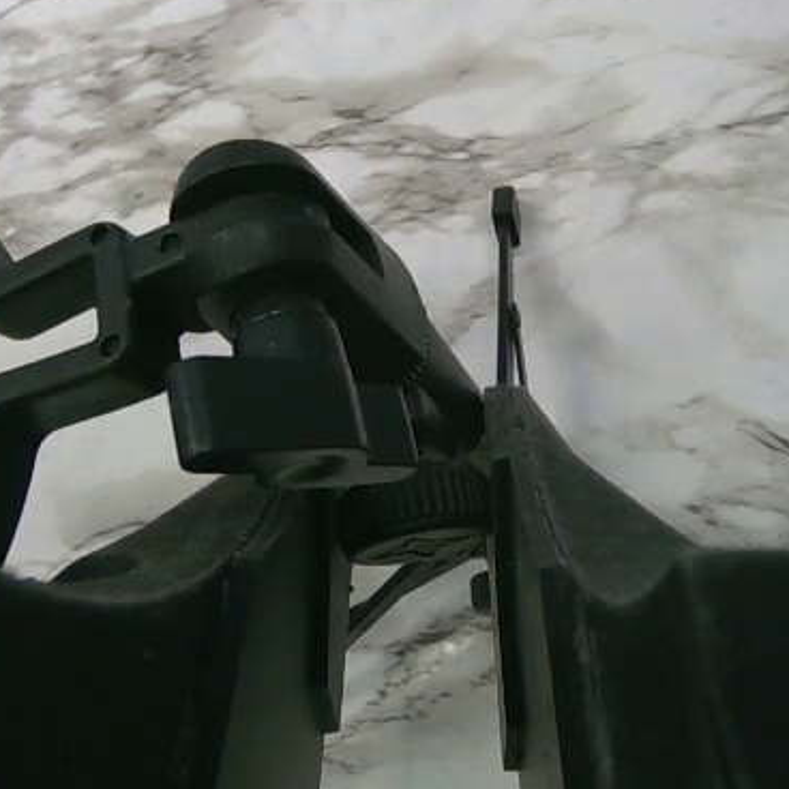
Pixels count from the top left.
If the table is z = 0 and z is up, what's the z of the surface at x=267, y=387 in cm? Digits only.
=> 17.4
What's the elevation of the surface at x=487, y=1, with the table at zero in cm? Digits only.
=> 0.0
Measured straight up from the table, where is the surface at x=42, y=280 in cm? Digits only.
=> 14.4
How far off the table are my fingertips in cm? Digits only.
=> 12.2
